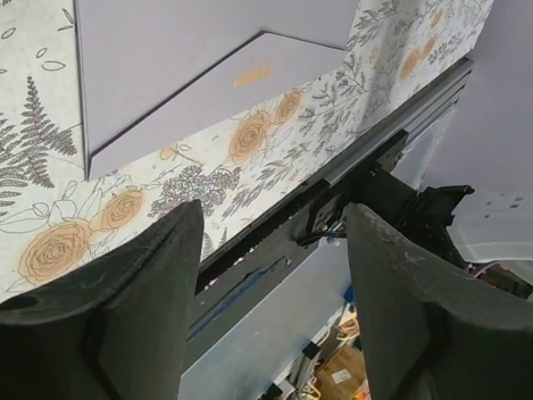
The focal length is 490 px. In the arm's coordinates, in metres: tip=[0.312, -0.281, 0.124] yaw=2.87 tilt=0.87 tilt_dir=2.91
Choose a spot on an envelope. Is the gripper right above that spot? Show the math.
Envelope: pixel (214, 21)
Spot straight below the gripper: (62, 63)
Gap right in the image ≈ 0.079 m
Gap up in the image ≈ -0.019 m, after correcting for the viewing angle (in raw pixels, the point is above the landing spot)
Image right, in the arm's axes = (cos(yaw), sin(yaw)) = (cos(2.87), sin(2.87)) = (-0.963, 0.268)
Image up, in the arm's axes = (-sin(yaw), cos(yaw)) = (-0.268, -0.963)
Move = gap right × image right + gap up × image up = 0.079 × (-0.963, 0.268) + (-0.019) × (-0.268, -0.963) = (-0.071, 0.039) m
New position = tip + move = (0.312, -0.281) + (-0.071, 0.039) = (0.241, -0.242) m
Distance to move = √((-0.071)² + 0.039²) = 0.081 m
Lined up (within 0.02 m)? 0.081 ≥ 0.02, so no
